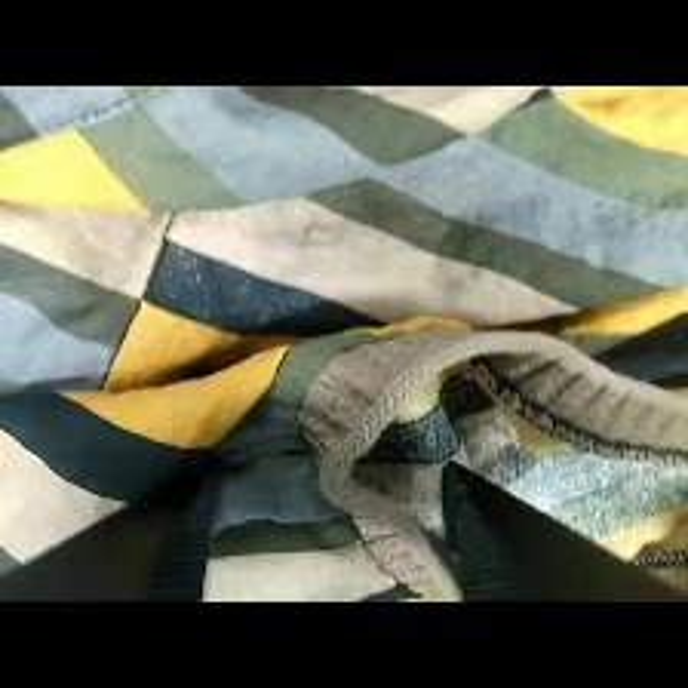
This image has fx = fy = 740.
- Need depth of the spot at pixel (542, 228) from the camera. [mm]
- 196 millimetres
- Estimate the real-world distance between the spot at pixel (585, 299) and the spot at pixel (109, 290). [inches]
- 4.8 inches
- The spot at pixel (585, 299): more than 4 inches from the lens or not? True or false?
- true
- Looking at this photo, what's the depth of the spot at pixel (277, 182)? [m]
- 0.152 metres
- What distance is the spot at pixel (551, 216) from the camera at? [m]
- 0.196 metres
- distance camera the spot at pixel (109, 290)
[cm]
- 16.3 centimetres
